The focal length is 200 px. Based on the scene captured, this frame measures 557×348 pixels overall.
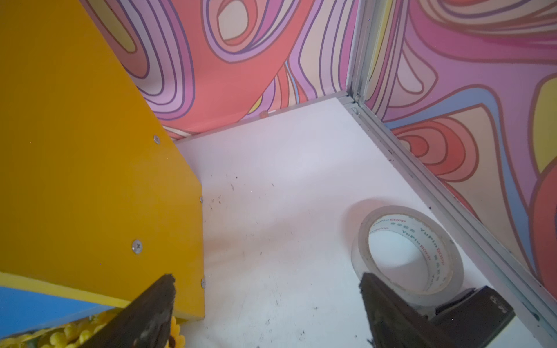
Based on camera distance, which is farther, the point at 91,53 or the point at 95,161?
the point at 91,53

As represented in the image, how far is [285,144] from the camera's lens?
1.332 ft

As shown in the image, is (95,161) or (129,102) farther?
(129,102)

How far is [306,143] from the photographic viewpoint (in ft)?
1.31

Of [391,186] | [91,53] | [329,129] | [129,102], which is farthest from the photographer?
[329,129]

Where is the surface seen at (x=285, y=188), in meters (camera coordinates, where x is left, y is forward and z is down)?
(-0.027, 0.342, 0.023)

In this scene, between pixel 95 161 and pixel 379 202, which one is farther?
pixel 379 202

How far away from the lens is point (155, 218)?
0.19 m

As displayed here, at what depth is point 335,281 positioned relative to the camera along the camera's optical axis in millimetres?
248

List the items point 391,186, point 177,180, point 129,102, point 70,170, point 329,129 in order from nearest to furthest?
point 70,170, point 129,102, point 177,180, point 391,186, point 329,129

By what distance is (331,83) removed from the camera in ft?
1.63

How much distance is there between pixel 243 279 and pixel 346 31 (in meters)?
0.49

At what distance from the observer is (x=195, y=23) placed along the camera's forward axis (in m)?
0.35

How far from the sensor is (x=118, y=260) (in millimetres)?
137

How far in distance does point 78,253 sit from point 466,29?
0.44 metres

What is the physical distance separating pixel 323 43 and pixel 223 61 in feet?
0.72

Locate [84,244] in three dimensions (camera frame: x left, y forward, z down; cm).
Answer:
(11.1, 11.6, 3.9)

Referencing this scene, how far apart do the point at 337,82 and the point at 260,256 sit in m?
0.44

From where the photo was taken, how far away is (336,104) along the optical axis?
462 millimetres

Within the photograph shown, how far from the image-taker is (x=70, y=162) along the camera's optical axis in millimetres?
122

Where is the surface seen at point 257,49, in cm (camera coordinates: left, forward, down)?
(2.6, 40.2, -24.0)

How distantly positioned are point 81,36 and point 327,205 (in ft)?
1.08

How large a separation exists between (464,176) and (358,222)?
174mm
